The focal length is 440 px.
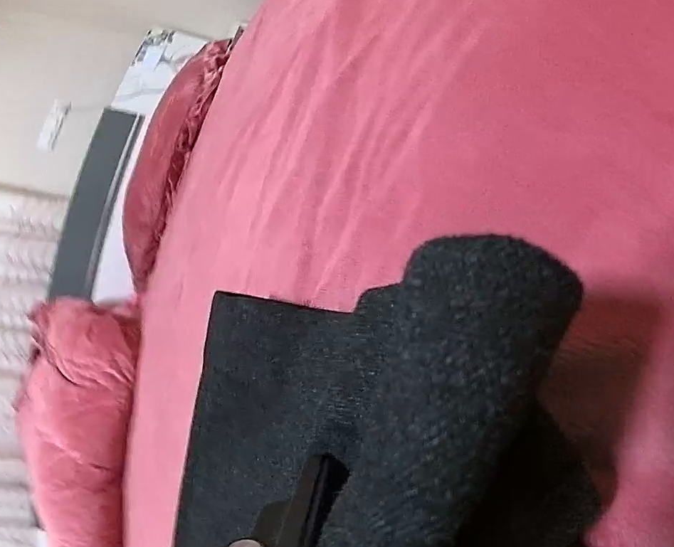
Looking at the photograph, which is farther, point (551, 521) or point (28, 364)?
point (28, 364)

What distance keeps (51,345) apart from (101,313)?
245 millimetres

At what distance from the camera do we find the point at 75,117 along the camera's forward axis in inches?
77.18

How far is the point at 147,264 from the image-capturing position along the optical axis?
4.444ft

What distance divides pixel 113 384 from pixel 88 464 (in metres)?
0.243

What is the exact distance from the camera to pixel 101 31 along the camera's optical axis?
2054 mm

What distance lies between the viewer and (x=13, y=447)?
1533 millimetres

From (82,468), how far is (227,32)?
2.246 m

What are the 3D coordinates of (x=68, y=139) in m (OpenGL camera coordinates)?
(-1.412, 0.759, -1.930)

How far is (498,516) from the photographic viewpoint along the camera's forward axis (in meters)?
0.063

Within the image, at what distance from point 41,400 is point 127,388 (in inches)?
14.12

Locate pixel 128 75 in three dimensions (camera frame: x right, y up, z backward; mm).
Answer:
(-1136, 1106, -2023)

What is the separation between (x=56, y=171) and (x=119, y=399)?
1.469 meters

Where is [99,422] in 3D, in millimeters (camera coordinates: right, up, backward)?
(-661, -375, -1024)

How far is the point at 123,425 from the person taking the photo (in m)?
1.048

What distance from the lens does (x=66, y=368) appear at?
3.541 ft

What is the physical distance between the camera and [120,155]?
1.958m

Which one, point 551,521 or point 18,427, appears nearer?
point 551,521

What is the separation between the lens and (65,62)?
1.953 meters

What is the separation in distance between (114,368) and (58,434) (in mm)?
274
